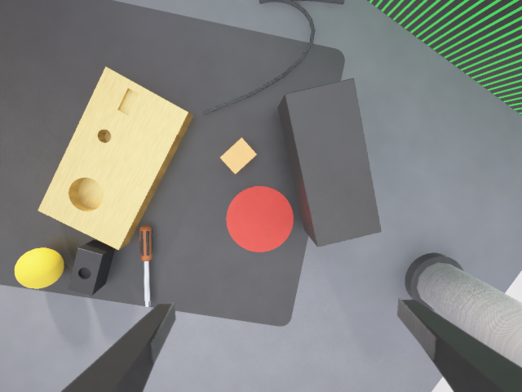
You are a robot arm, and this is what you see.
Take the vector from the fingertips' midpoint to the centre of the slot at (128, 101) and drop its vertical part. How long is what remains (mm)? ~224 millimetres.
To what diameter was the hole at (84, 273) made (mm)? ~17 millimetres.
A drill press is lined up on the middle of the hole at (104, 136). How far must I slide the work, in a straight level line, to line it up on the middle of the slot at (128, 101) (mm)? ~57 millimetres.
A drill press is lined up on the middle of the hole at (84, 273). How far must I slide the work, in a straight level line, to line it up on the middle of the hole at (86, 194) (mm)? ~111 millimetres.
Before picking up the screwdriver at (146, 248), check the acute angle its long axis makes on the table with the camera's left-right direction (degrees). ~89°.
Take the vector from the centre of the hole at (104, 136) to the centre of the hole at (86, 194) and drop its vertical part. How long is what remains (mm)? ~85 millimetres.
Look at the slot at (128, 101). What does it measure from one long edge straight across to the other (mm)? ~16 millimetres.
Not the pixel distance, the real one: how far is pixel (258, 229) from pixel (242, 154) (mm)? ~123 millimetres.
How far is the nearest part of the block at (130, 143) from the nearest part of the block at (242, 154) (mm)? ~66 millimetres.
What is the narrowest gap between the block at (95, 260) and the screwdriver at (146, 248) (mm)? ~40 millimetres.
